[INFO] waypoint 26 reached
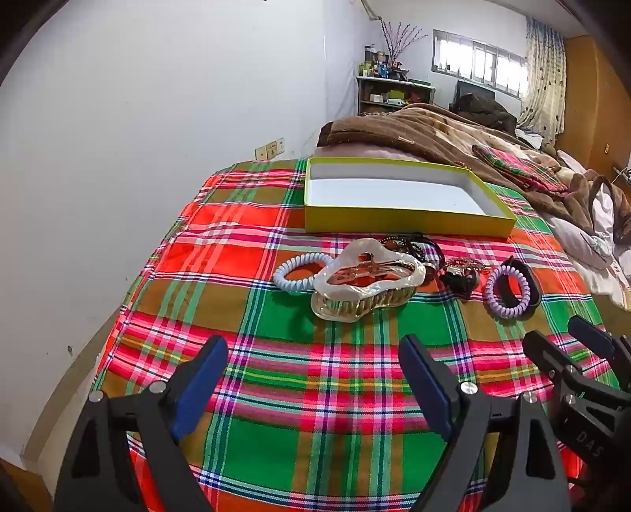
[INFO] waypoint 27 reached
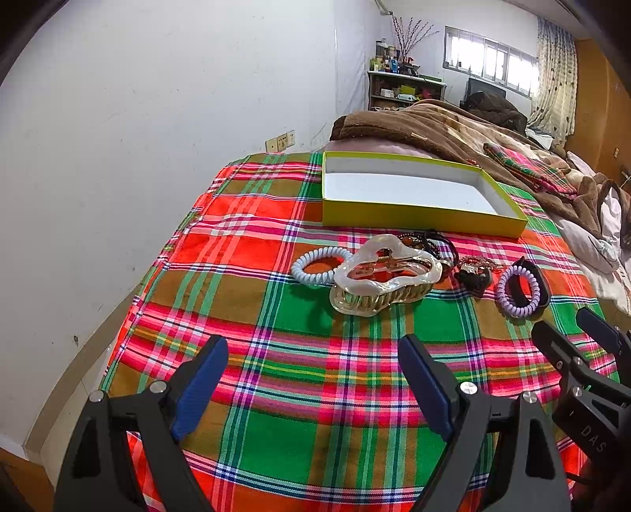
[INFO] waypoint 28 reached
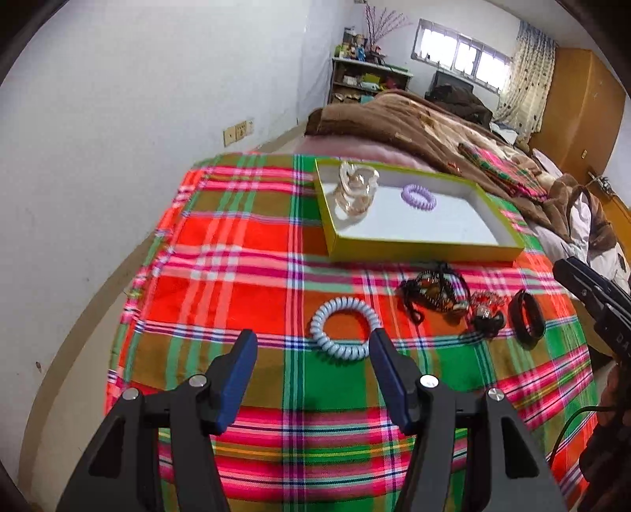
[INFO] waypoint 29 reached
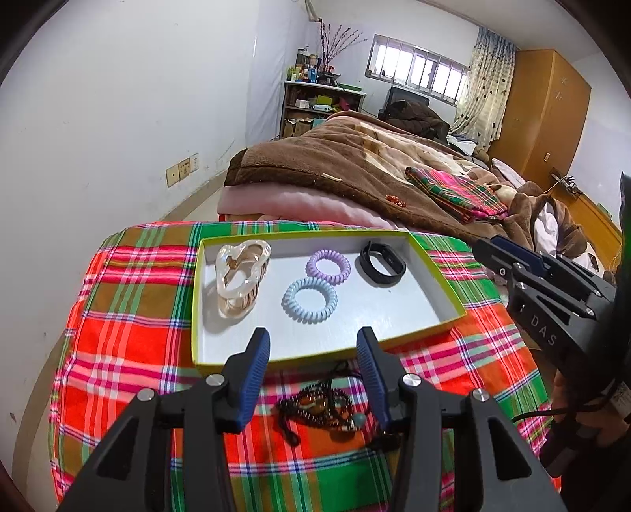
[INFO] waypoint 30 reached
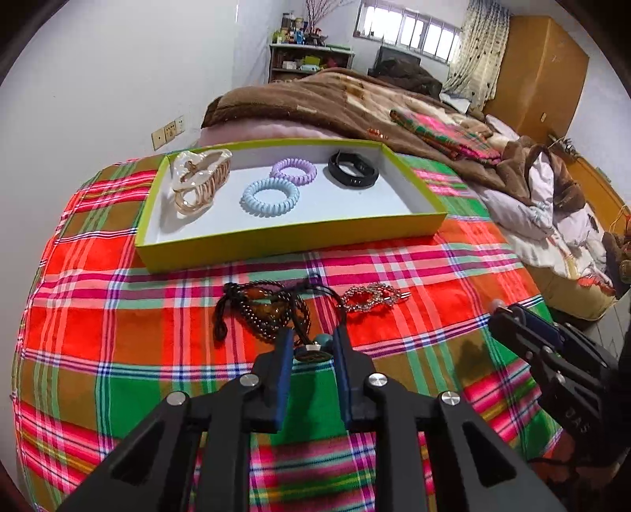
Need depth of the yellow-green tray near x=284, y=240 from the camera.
178 mm.
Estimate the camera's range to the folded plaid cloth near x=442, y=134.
550 mm.
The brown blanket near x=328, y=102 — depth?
467 mm.
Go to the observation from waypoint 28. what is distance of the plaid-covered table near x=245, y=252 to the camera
212 mm.
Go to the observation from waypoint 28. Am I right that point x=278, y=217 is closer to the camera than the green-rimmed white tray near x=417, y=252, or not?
No.
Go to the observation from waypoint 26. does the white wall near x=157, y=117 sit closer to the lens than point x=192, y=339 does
No.
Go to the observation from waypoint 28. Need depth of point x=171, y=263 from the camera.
193 mm.
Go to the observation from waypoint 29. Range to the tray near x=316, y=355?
180 mm.
